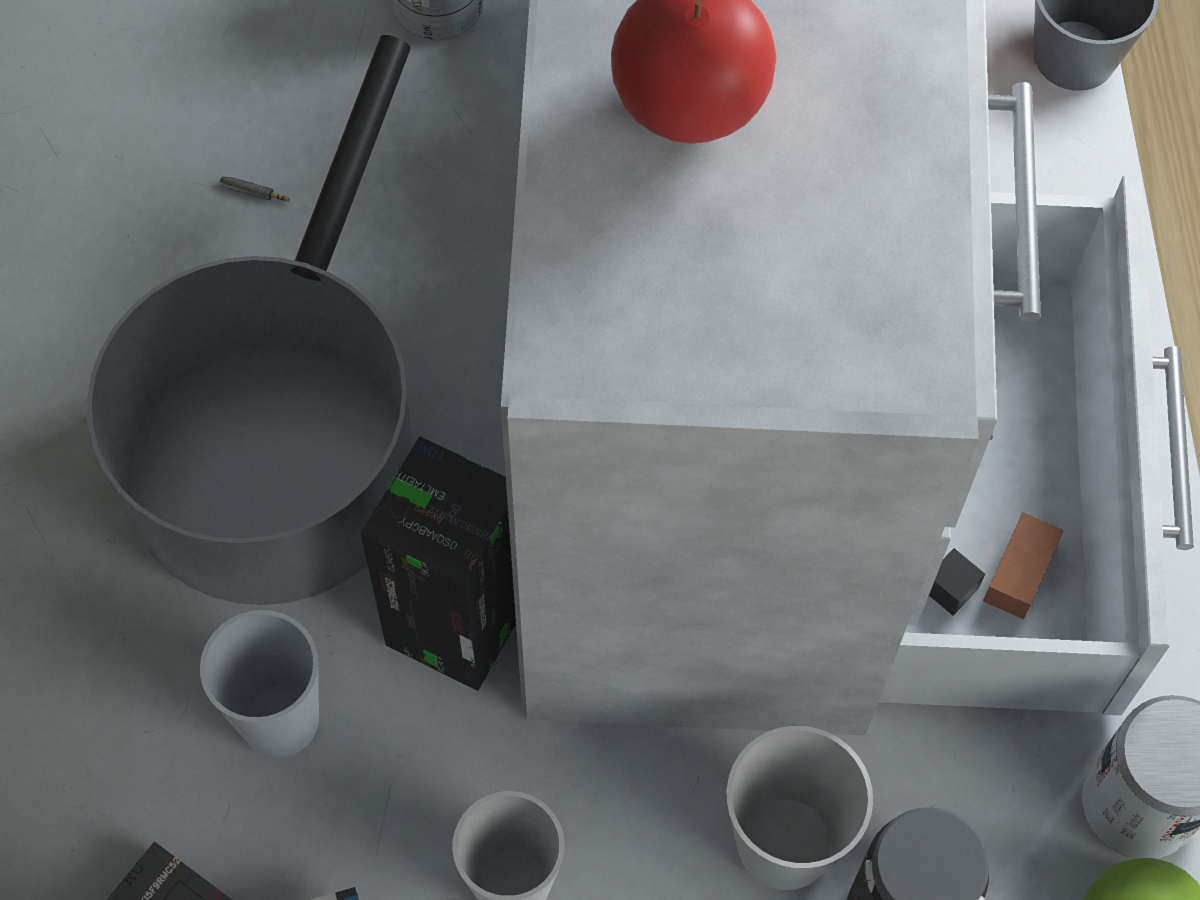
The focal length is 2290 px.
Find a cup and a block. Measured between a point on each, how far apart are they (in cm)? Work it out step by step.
Cup: at (1088, 21), depth ≈ 168.8 cm
Block: at (1023, 565), depth ≈ 147.2 cm
Difference across the image ≈ 40.0 cm
Depth difference = 168.8 - 147.2 = 21.6 cm
Straight-line distance = sqrt(difference across the image^2 + depth difference^2) = sqrt(40.0^2 + 21.6^2) = 45.5 cm
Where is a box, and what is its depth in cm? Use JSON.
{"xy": [443, 563], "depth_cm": 130.7}
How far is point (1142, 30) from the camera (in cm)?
160.0
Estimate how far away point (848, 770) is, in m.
1.365
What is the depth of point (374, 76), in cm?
150.5
